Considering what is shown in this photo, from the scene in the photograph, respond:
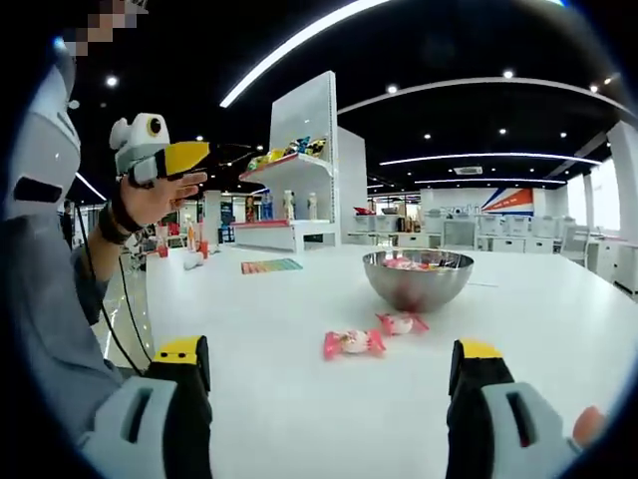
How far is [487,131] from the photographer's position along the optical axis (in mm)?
2915

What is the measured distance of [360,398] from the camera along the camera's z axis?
15.0 centimetres

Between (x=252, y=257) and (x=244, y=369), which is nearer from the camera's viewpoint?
(x=244, y=369)

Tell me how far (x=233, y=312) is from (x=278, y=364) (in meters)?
0.179

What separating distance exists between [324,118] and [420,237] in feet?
5.639

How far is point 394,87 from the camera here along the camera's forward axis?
6.788ft

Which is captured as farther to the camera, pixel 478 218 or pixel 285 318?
pixel 478 218

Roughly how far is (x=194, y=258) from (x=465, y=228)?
2363 mm

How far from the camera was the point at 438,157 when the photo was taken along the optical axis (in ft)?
14.714

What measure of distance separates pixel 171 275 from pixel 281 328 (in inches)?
21.29

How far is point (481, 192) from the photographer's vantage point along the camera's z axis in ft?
18.325

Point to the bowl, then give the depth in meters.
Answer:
[417,277], 0.260 meters

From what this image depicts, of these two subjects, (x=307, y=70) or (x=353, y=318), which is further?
(x=307, y=70)

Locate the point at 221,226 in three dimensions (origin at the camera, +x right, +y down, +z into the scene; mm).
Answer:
(-4424, -605, 7968)

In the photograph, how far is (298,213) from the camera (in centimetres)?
144.9

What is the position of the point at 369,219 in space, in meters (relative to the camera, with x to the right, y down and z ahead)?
(0.582, -0.302, 2.912)

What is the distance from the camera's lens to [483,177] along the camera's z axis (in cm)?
521.9

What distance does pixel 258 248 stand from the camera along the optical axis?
4.140 feet

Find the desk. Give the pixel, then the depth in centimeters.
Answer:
(299, 399), 15.1 centimeters
